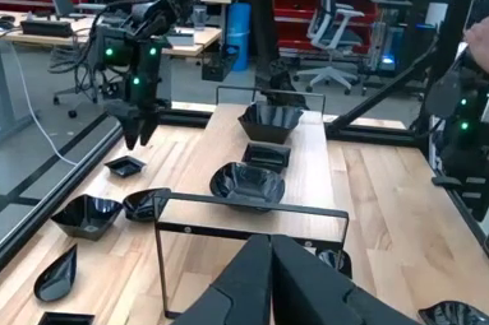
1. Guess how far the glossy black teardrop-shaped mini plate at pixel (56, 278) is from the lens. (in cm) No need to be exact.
55
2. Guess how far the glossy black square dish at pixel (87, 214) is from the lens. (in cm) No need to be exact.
66
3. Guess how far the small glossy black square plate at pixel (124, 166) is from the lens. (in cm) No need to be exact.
85
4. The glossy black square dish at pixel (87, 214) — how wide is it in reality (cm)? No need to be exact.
8
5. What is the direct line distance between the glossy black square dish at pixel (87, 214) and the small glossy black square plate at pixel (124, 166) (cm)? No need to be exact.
21
